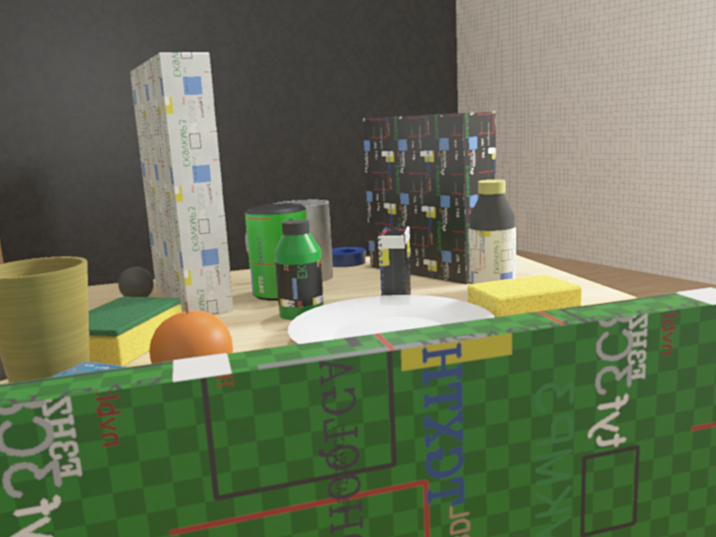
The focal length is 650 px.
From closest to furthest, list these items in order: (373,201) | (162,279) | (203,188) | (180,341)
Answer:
(180,341) → (203,188) → (162,279) → (373,201)

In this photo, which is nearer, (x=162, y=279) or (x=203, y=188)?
(x=203, y=188)

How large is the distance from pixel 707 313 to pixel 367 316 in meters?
0.450

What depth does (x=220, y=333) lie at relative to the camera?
0.517 m

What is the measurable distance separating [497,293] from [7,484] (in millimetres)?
512

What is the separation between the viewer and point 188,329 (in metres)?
0.504

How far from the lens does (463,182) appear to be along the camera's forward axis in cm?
78.8

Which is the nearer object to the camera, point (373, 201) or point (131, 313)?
point (131, 313)

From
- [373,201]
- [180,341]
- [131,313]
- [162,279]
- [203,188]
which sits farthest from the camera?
[373,201]

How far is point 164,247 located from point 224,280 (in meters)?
0.117

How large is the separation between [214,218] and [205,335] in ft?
0.804

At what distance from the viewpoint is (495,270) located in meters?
0.737

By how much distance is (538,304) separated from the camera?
643 millimetres

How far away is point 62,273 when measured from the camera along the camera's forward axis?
478 millimetres

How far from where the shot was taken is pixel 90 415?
19.7 cm

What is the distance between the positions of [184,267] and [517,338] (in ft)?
1.790

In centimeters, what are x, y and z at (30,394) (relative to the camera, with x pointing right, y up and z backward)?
(-9.9, -3.8, -19.7)

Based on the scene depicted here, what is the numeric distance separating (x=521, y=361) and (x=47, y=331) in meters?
0.378

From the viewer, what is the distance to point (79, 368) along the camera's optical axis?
0.481m

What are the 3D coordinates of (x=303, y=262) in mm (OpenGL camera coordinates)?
(-58, 6, -689)

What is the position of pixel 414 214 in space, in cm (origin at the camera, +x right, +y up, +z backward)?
(7.4, 7.1, -85.8)

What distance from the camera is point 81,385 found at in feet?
0.665
